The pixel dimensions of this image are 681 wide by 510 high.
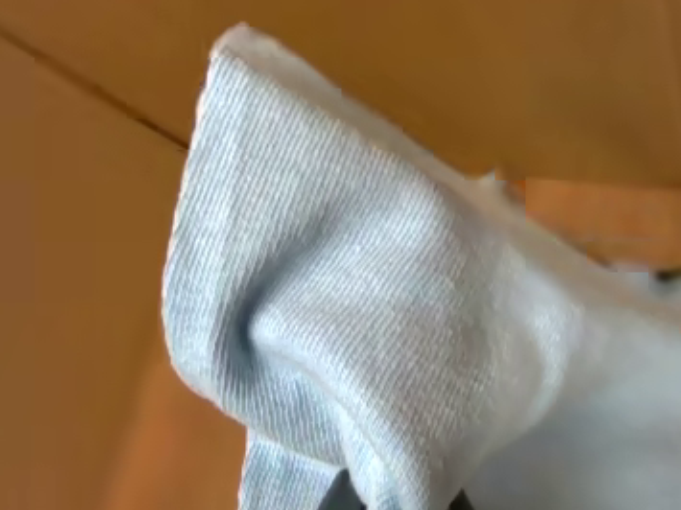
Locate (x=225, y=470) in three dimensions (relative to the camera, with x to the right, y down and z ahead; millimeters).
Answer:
(-120, 228, 662)

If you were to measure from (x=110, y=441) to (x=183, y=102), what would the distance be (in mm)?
377

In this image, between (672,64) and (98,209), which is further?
(98,209)

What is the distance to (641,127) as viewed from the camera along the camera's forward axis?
1.458 ft

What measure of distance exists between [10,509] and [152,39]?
0.465 meters

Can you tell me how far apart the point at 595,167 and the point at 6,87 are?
1.726 ft

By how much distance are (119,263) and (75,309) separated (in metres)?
0.066

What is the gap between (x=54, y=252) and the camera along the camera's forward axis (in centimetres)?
63.6

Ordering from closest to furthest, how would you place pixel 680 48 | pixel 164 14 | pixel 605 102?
pixel 680 48
pixel 605 102
pixel 164 14

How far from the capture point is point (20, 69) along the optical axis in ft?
1.959

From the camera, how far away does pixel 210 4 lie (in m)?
0.457

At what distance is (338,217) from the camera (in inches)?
3.84

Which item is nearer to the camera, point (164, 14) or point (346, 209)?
point (346, 209)

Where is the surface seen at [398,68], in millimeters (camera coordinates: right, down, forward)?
(44, -138, 463)

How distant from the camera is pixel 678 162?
472 millimetres

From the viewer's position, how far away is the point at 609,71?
0.397 metres

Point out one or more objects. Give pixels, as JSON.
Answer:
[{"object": "light sky-blue T-shirt", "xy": [422, 319]}]

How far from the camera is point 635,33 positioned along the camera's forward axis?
14.02 inches
